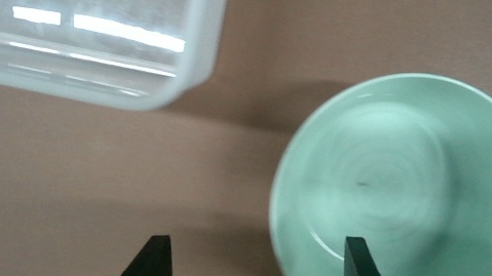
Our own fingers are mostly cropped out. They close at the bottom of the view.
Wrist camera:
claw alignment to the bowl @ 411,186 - Right: 0.079 metres / up: 0.022 metres
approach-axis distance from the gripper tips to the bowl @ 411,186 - 0.050 metres
